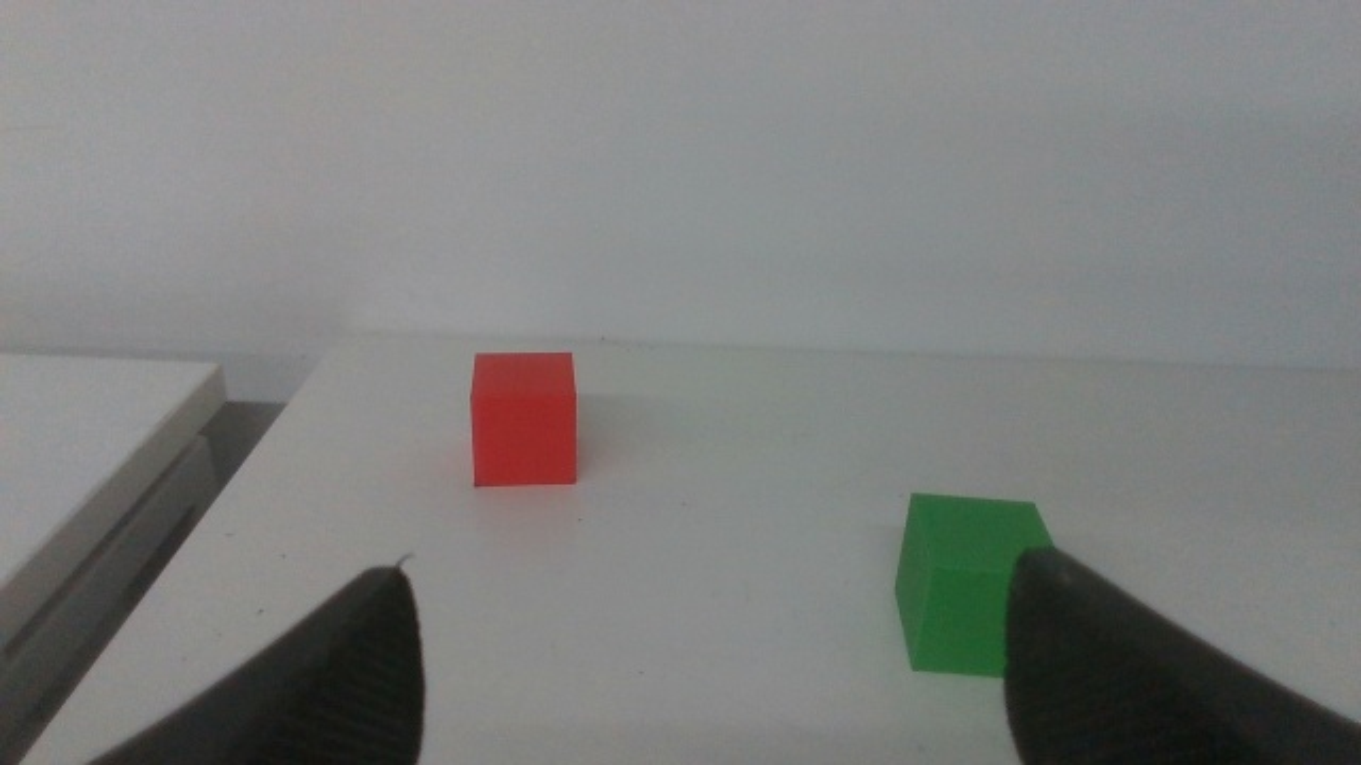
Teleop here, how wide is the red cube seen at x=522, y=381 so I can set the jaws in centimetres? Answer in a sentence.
Side to side, the width of the red cube seen at x=522, y=381 is about 5 centimetres.
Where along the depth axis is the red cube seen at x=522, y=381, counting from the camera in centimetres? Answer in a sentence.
The range from the camera to the red cube seen at x=522, y=381 is 48 centimetres.
